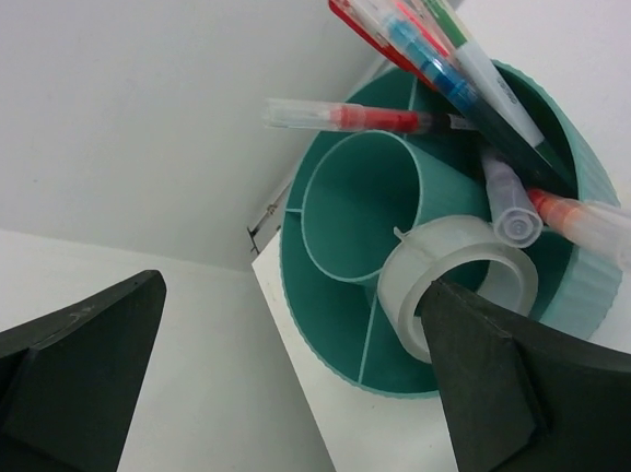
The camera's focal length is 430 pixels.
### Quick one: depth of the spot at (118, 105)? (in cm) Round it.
About 33 centimetres from the camera.

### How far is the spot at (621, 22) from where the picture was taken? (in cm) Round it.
Close to 22 centimetres.

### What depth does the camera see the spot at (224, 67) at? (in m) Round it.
Roughly 0.35 metres from the viewpoint.

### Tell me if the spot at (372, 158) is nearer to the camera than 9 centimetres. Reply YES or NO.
NO

